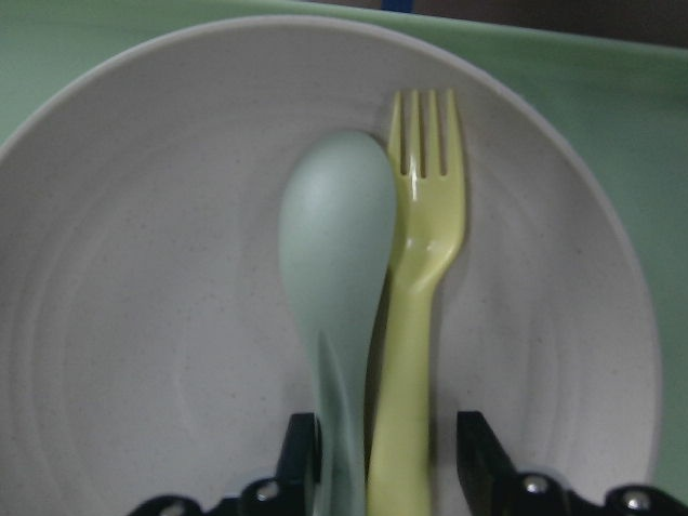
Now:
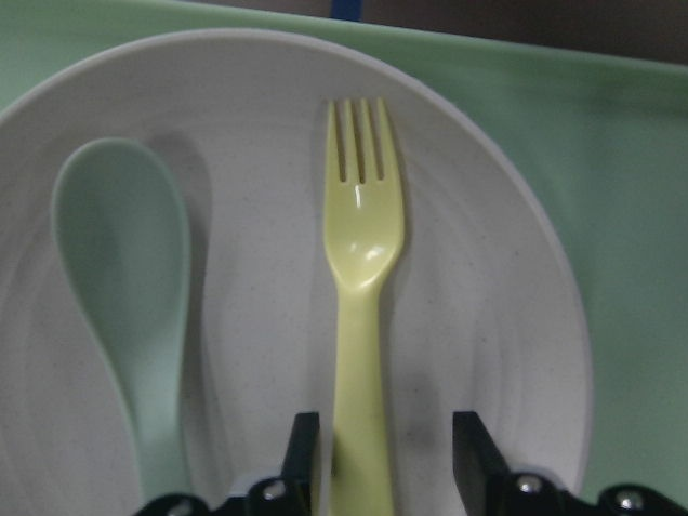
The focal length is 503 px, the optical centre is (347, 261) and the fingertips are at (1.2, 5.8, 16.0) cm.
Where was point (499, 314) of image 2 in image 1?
[556, 313]
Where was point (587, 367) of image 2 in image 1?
[655, 368]
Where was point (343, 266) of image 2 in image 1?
[397, 263]
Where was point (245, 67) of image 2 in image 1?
[301, 57]
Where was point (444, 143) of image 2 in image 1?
[508, 137]
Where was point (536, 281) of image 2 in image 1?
[599, 280]
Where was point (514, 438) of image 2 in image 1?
[572, 442]
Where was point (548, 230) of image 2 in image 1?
[618, 227]
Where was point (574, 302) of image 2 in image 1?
[644, 301]
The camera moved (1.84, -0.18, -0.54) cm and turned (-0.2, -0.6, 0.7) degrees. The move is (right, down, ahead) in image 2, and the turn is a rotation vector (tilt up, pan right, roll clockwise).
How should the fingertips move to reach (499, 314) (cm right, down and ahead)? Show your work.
Same point in image 1: (556, 313)
Lens distortion: small
With the camera's turn undone = (556, 313) rotated by (0.2, 0.6, -0.7) degrees = (563, 309)
Shift in x = 563 - 499 = 64 px
Pixels from centre = 563 - 347 = 216 px
Depth = (focal length · move right - pixels from centre · move ahead) / shift = (503 · 1.84 - 216 · (-0.54)) / 64 = (925.52 - (-116.64)) / 64 = 1042.16 / 64 = 16.3 cm
Right of the camera = (x - centre x) · depth / focal length = (499 - 347) · 16.3 / 503 = 4.9 cm
Down from the camera = (y - centre y) · depth / focal length = (314 - 261) · 16.3 / 503 = 1.7 cm
From the fingertips = (right, down, depth) - fingertips = (4.9, 1.7, 16.3) - (1.2, 5.8, 16.0) = (3.7, -4.1, 0.3) cm
Between the fingers? no
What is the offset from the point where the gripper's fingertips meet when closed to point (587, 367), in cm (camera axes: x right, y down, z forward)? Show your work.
Same point in image 1: (655, 368)
Lens distortion: small
With the camera's turn undone = (655, 368) rotated by (0.2, 0.6, -0.7) degrees = (663, 363)
Shift in x = 663 - 587 = 76 px
Pixels from centre = 663 - 347 = 316 px
Depth = (focal length · move right - pixels from centre · move ahead) / shift = (503 · 1.84 - 316 · (-0.54)) / 76 = (925.52 - (-170.64)) / 76 = 1096.16 / 76 = 14.4 cm
Right of the camera = (x - centre x) · depth / focal length = (587 - 347) · 14.4 / 503 = 6.9 cm
Down from the camera = (y - centre y) · depth / focal length = (367 - 261) · 14.4 / 503 = 3.0 cm
From the fingertips = (right, down, depth) - fingertips = (6.9, 3.0, 14.4) - (1.2, 5.8, 16.0) = (5.7, -2.8, -1.6) cm
Between the fingers? no
